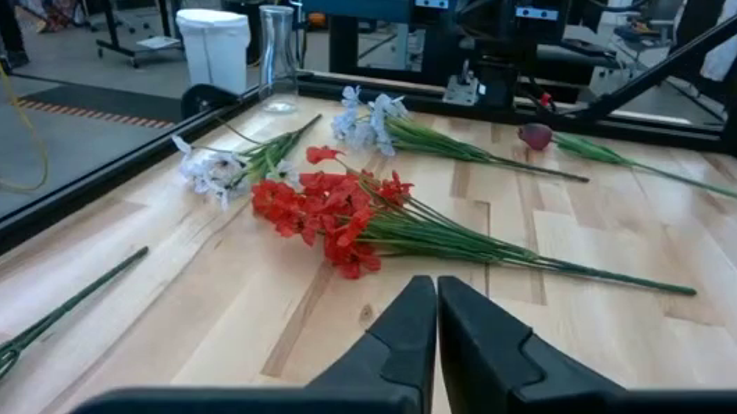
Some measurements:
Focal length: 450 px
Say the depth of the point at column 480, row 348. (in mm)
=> It's about 69 millimetres away.
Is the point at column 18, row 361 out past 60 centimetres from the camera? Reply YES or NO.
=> NO
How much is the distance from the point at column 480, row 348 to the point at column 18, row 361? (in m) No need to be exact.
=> That's roughly 0.30 metres.
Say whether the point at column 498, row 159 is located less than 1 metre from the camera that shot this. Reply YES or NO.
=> YES
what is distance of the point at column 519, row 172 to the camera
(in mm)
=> Its depth is about 539 millimetres.
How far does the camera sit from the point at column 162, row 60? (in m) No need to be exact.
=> Approximately 4.18 metres.
